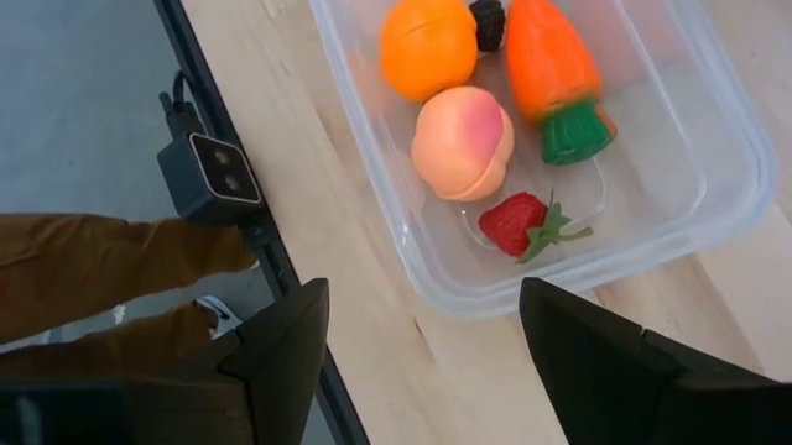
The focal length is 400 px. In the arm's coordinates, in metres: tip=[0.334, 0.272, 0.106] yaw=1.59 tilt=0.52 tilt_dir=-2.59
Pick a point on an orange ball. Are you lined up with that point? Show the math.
Orange ball: at (427, 36)
Going straight down, the gripper lands at: (473, 275)
Error right in the picture ≈ -0.016 m
Error up in the picture ≈ 0.117 m
Picture right, in the arm's axes = (cos(yaw), sin(yaw)) = (cos(1.59), sin(1.59)) = (-0.019, 1.000)
Picture up, in the arm's axes = (-sin(yaw), cos(yaw)) = (-1.000, -0.019)
Move = error right · picture right + error up · picture up = -0.016 · (-0.019, 1.000) + 0.117 · (-1.000, -0.019) = (-0.117, -0.018) m
New position = tip + move = (0.334, 0.272) + (-0.117, -0.018) = (0.217, 0.254) m
Distance to move = √((-0.117)² + (-0.018)²) = 0.118 m
Lined up (within 0.02 m)? 0.118 ≥ 0.02, so no
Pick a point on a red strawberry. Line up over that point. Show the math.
Red strawberry: at (517, 215)
Going straight down, the gripper lands at: (473, 275)
Error right in the picture ≈ 0.025 m
Error up in the picture ≈ 0.031 m
Picture right, in the arm's axes = (cos(yaw), sin(yaw)) = (cos(1.59), sin(1.59)) = (-0.019, 1.000)
Picture up, in the arm's axes = (-sin(yaw), cos(yaw)) = (-1.000, -0.019)
Move = error right · picture right + error up · picture up = 0.025 · (-0.019, 1.000) + 0.031 · (-1.000, -0.019) = (-0.031, 0.024) m
New position = tip + move = (0.334, 0.272) + (-0.031, 0.024) = (0.303, 0.296) m
Distance to move = √((-0.031)² + 0.024²) = 0.039 m
Lined up to begin with (within 0.02 m)? 0.039 ≥ 0.02, so no
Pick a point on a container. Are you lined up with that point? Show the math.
Container: at (672, 190)
Going straight down, the gripper lands at: (473, 275)
Error right in the picture ≈ 0.102 m
Error up in the picture ≈ 0.044 m
Picture right, in the arm's axes = (cos(yaw), sin(yaw)) = (cos(1.59), sin(1.59)) = (-0.019, 1.000)
Picture up, in the arm's axes = (-sin(yaw), cos(yaw)) = (-1.000, -0.019)
Move = error right · picture right + error up · picture up = 0.102 · (-0.019, 1.000) + 0.044 · (-1.000, -0.019) = (-0.046, 0.101) m
New position = tip + move = (0.334, 0.272) + (-0.046, 0.101) = (0.288, 0.373) m
Distance to move = √((-0.046)² + 0.101²) = 0.111 m
Lined up (within 0.02 m)? 0.111 ≥ 0.02, so no
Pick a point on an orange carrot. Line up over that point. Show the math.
Orange carrot: at (553, 73)
Going straight down, the gripper lands at: (473, 275)
Error right in the picture ≈ 0.043 m
Error up in the picture ≈ 0.097 m
Picture right, in the arm's axes = (cos(yaw), sin(yaw)) = (cos(1.59), sin(1.59)) = (-0.019, 1.000)
Picture up, in the arm's axes = (-sin(yaw), cos(yaw)) = (-1.000, -0.019)
Move = error right · picture right + error up · picture up = 0.043 · (-0.019, 1.000) + 0.097 · (-1.000, -0.019) = (-0.098, 0.041) m
New position = tip + move = (0.334, 0.272) + (-0.098, 0.041) = (0.236, 0.313) m
Distance to move = √((-0.098)² + 0.041²) = 0.106 m
Lined up to begin with (within 0.02 m)? 0.106 ≥ 0.02, so no
